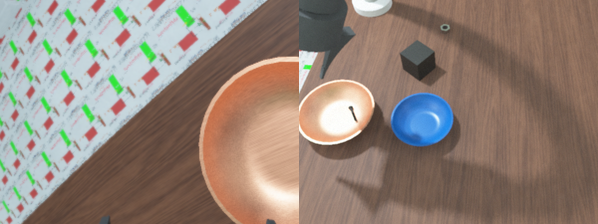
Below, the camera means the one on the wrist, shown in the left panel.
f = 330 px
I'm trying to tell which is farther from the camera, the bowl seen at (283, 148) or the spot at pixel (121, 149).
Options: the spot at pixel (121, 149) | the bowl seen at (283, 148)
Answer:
the spot at pixel (121, 149)
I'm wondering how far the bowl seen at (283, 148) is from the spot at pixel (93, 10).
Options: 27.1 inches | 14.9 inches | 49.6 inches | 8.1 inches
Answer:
49.6 inches
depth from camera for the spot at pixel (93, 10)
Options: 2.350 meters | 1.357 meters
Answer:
1.357 meters
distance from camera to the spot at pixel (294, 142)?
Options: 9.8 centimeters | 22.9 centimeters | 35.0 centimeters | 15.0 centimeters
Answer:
22.9 centimeters
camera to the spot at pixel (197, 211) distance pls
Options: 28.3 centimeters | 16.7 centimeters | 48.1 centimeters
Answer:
28.3 centimeters
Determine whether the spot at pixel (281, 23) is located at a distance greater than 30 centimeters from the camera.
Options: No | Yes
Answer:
No
